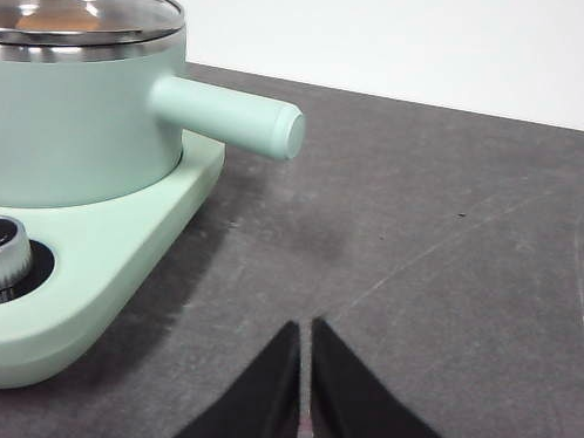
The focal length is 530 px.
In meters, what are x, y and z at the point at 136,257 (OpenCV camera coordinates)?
(-0.078, 0.019, 0.269)

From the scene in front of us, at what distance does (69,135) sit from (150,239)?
67mm

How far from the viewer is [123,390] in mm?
262

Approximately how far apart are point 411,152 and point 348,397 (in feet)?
1.622

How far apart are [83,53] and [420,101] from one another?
0.533 meters

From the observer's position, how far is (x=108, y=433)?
0.792 feet

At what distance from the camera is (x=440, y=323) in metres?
0.330

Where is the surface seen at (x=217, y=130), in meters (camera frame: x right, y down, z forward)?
(-0.040, -0.048, 0.284)

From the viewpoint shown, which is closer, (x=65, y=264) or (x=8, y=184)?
(x=65, y=264)

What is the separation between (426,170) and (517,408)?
287 mm

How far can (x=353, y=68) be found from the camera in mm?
706

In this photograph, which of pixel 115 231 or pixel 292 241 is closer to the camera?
pixel 115 231

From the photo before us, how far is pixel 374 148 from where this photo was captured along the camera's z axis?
55.7 centimetres

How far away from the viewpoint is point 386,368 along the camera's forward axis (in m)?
0.294

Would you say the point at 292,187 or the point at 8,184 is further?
the point at 292,187

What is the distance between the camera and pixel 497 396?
0.286m

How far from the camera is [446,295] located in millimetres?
355

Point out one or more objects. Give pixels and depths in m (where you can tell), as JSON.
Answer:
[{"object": "orange-brown potato", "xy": [56, 19]}, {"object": "pot", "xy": [47, 121], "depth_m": 0.265}]
